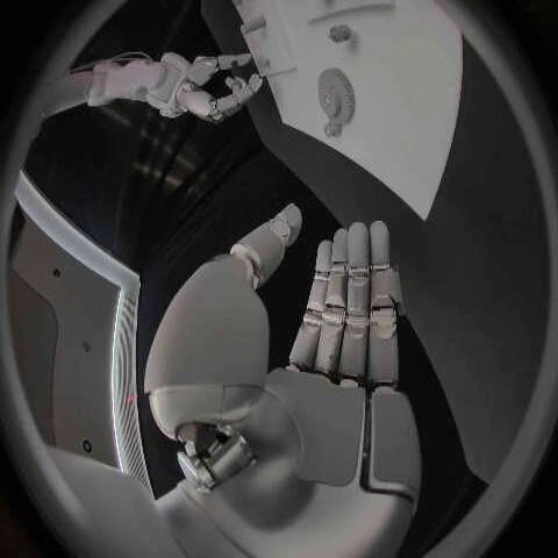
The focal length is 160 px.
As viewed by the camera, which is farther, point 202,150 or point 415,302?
point 202,150

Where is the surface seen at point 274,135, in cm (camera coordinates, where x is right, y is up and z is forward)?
(-2.3, 42.0, 48.0)

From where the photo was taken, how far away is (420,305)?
21.7 cm

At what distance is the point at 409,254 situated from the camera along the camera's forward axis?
193mm

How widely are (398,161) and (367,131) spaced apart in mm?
46

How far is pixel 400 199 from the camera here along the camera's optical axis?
0.521 feet

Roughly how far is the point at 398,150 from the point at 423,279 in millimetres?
158

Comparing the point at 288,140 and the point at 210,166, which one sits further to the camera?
the point at 210,166

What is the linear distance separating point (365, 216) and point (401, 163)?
151 mm

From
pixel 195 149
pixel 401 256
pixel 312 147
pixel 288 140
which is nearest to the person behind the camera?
pixel 401 256

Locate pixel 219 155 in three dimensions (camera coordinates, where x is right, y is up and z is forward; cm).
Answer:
(-46.4, 75.2, 98.9)

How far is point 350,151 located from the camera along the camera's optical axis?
0.630 ft

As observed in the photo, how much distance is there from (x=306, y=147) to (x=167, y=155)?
118.7 cm

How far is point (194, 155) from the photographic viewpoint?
3.070 feet

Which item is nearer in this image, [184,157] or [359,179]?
[359,179]

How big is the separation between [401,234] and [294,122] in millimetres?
302

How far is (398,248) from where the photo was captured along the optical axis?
0.22m

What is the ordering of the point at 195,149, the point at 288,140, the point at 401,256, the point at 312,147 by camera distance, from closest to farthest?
the point at 401,256, the point at 312,147, the point at 288,140, the point at 195,149

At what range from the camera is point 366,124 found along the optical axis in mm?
131

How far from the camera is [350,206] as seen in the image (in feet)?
0.99

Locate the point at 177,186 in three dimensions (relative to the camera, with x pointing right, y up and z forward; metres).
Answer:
(-0.864, 0.629, 1.061)

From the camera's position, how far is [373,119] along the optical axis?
117 millimetres
